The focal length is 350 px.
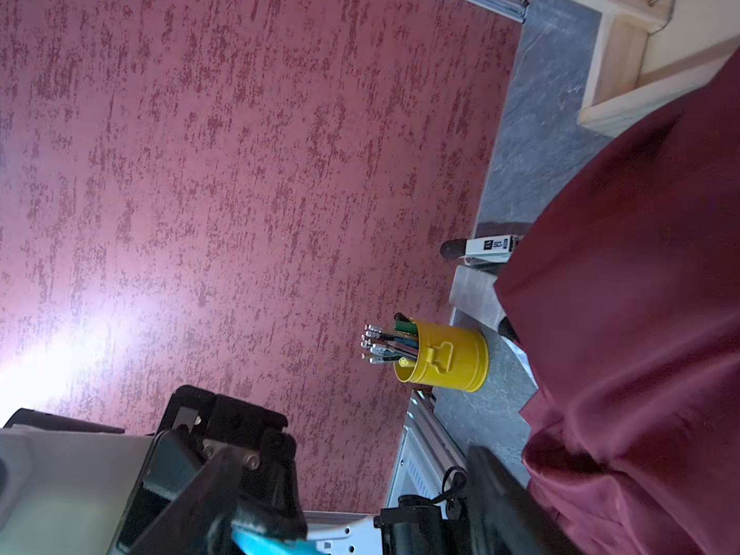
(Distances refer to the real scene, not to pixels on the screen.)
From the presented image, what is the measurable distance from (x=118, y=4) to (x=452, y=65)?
1.846ft

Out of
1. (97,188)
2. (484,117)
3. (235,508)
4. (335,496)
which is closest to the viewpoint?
(235,508)

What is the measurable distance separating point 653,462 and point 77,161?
74.2cm

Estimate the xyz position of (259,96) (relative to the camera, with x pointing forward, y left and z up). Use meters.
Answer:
(0.584, 0.191, 0.290)

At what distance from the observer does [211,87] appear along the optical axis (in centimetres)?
56.2

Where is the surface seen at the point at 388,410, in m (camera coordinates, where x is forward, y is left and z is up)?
(0.759, -0.036, -0.263)

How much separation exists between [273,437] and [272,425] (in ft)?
0.040

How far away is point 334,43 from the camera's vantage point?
1.968 ft

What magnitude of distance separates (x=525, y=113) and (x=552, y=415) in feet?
1.489

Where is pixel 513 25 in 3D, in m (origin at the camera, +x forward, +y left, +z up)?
(0.672, -0.268, 0.444)

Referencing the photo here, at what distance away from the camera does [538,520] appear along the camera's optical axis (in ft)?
0.234

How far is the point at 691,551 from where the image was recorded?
139 millimetres

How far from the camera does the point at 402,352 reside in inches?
19.40

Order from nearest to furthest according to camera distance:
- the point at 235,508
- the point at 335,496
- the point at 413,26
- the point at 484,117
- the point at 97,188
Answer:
1. the point at 235,508
2. the point at 97,188
3. the point at 413,26
4. the point at 484,117
5. the point at 335,496

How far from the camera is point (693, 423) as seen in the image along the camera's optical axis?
0.153m

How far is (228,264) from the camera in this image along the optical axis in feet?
2.037

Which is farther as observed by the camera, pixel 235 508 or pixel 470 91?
pixel 470 91

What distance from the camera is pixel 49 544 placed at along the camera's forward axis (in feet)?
0.401

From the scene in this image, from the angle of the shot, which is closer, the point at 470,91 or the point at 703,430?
the point at 703,430

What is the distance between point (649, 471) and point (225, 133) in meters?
0.637

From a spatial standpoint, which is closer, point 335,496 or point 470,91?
point 470,91

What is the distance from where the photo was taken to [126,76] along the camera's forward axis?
0.527m

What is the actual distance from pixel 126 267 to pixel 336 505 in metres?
0.622
